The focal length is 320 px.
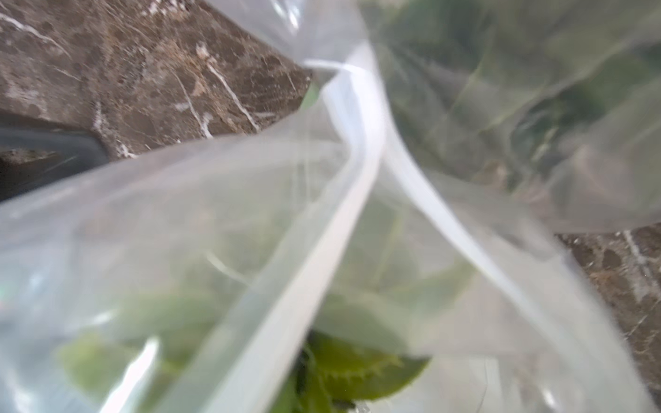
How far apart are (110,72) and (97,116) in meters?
0.046

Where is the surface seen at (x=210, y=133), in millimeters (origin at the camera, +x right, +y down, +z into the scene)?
(-122, -69, 304)

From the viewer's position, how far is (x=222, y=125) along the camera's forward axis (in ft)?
0.998

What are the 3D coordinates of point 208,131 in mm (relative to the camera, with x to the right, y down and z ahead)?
(-124, -70, 304)

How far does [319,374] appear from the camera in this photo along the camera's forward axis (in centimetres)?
9.9

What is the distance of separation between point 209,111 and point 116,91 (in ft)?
0.346

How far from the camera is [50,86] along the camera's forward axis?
30.3cm

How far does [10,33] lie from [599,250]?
62.1 centimetres

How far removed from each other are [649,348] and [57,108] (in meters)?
0.601

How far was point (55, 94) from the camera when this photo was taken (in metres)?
0.303

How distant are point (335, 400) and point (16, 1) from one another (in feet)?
1.584

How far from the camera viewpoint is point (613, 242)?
309 millimetres

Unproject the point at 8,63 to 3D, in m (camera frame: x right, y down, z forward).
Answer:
(-0.355, -0.147, 0.303)

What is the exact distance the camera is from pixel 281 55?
307mm

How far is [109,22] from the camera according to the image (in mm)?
305

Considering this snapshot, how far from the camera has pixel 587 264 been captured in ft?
1.012

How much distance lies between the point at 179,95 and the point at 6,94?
0.663 ft

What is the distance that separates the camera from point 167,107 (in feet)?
0.997
